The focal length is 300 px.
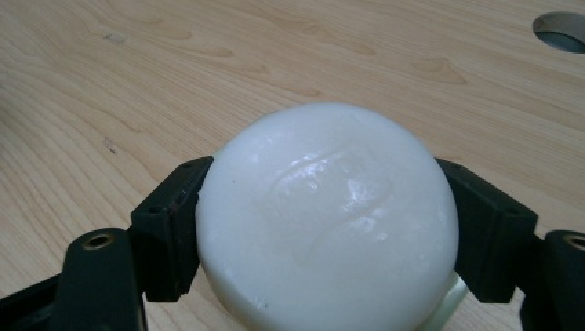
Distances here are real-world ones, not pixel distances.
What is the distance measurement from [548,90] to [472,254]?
0.611ft

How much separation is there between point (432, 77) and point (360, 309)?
0.635ft

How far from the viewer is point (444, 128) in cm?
18.6

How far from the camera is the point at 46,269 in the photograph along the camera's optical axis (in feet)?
0.530

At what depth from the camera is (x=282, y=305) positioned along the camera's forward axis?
6.2 centimetres

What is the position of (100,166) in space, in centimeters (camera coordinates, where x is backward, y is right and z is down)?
(-19.6, -12.6, 0.1)

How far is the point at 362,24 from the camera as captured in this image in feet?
0.814

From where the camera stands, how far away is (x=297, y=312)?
6.1 centimetres

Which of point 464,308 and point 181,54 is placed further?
point 181,54

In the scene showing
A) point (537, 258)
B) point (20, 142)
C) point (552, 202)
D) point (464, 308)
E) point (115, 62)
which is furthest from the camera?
point (115, 62)

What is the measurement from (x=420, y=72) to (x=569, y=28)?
13.4 centimetres

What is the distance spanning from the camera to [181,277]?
0.235 feet

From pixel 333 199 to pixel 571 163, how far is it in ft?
0.581

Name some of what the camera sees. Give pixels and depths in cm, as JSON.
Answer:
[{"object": "white soap bar", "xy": [329, 221], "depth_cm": 6.7}]

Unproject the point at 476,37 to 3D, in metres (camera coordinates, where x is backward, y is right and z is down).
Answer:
(-0.227, 0.141, -0.097)

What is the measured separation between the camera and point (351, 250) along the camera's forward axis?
6.5 cm

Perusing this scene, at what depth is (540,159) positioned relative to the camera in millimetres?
170

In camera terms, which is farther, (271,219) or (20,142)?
(20,142)
